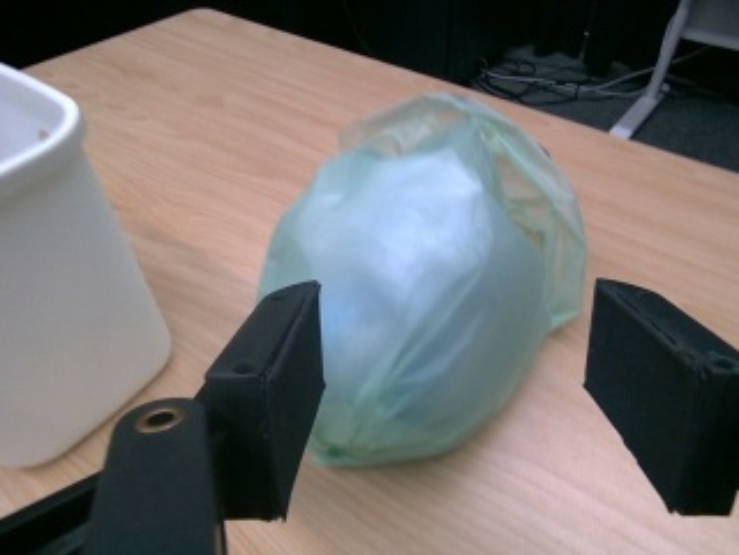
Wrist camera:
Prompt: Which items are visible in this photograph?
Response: A filled translucent green plastic bag, a white container, a wooden-topped table, black gripper jaws, and some cables on the floor are visible.

Prompt: 6 inches — is the surface at 723,470 closer than that to the camera?
Response: yes

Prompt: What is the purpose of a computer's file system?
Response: A file system organises how data is stored, named, and retrieved on a storage device.

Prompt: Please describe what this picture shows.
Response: The picture shows a robotic gripper with its black jaws open before a filled, pale green plastic bag on a light wooden table, with a white container to the left.

Prompt: What's the as-the-crow-flies distance from the bag seen at 437,287 to the surface at 479,498?
Response: approx. 5.1 inches

Prompt: How far into the scene is the bag seen at 437,287, counting from the camera?
Response: approx. 7.3 inches

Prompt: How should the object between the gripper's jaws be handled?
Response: It should be grasped gently yet securely and lifted slowly, as its thin plastic could tear or slip.

